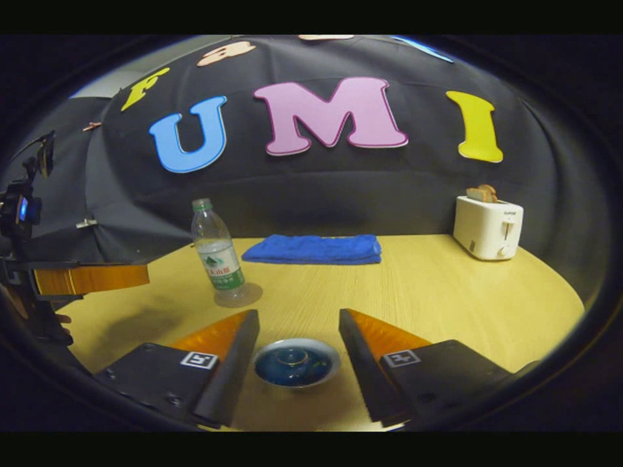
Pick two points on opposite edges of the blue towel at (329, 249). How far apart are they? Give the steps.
Actual span ≈ 36.3 cm
Edge pixels: (248, 249), (381, 249)
Span in pixels = 381 - 248 = 133 px
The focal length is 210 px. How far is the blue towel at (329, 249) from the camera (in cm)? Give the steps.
Depth = focal length · actual span / span in pixels = 210 · 36.3 / 133 = 57.3 cm
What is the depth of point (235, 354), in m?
0.084
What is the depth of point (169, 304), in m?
0.362
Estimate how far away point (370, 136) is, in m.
0.479
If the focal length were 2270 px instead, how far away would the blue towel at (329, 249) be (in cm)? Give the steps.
Depth = focal length · actual span / span in pixels = 2270 · 36.3 / 133 = 619.6 cm
